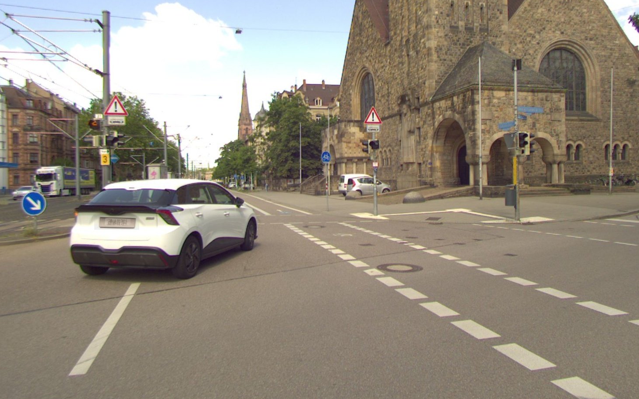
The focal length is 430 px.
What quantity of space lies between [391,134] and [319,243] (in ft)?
97.9

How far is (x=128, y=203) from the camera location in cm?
637

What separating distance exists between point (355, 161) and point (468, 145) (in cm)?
1530

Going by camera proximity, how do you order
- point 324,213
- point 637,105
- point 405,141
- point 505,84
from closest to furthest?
1. point 324,213
2. point 505,84
3. point 405,141
4. point 637,105

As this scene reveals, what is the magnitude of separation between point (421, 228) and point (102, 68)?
1275cm

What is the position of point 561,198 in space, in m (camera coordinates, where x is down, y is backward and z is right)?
(-0.04, -23.15, 13.00)

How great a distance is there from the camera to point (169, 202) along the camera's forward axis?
651cm

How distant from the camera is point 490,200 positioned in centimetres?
2289

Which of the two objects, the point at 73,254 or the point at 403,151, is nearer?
the point at 73,254

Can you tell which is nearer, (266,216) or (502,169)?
(266,216)

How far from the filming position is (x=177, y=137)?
55126mm

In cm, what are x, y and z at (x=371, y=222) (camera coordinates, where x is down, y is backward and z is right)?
(78, -1552, 187)

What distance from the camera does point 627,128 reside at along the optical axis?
38586 mm

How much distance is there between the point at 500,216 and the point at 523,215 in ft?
2.81

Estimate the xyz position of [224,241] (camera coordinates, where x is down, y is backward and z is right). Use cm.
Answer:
(73, -797, -173)

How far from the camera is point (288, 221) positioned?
15955 mm

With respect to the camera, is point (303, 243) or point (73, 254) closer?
point (73, 254)

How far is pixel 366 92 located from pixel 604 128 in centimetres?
2228

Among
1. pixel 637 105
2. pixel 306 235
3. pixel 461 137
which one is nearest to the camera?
pixel 306 235

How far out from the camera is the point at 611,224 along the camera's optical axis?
13.7 m

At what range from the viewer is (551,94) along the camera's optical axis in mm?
27794

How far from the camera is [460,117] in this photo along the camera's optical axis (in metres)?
28.0

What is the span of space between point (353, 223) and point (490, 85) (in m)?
16.5
